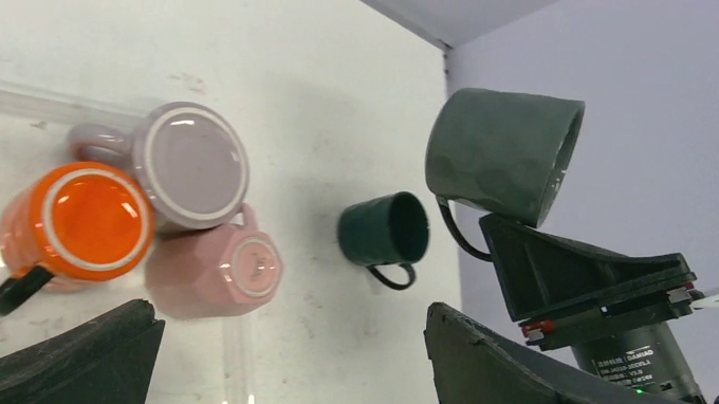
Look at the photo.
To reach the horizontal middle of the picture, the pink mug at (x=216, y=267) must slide right.
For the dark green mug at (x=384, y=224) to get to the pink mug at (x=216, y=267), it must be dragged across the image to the left.
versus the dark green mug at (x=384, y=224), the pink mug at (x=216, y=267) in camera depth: closer
